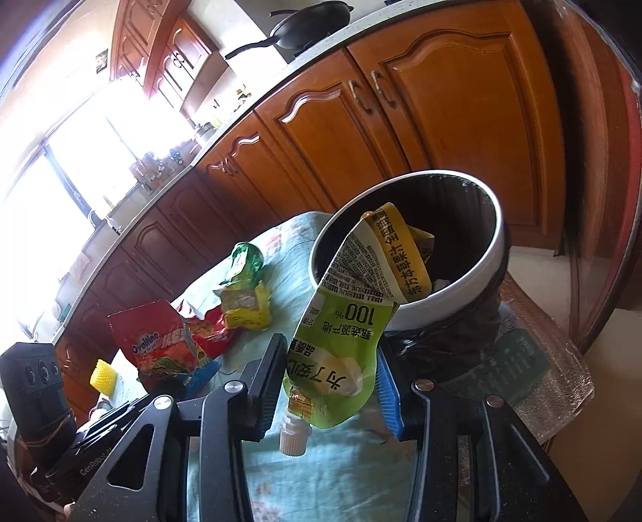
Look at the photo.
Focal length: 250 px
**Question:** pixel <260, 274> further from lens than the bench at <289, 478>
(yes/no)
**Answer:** yes

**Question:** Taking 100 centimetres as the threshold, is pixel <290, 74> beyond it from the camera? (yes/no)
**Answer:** no

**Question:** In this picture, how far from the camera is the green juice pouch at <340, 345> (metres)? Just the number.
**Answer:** 0.110

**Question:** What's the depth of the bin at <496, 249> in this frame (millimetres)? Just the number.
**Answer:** 144

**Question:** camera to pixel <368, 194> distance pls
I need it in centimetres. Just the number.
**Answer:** 28.9

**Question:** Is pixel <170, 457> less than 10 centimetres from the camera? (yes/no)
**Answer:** yes

